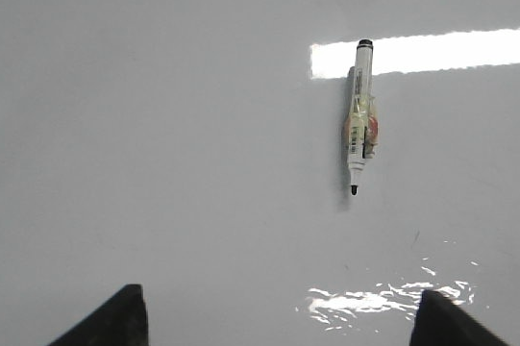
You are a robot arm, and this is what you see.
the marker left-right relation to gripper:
Right
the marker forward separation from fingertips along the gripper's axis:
29 cm
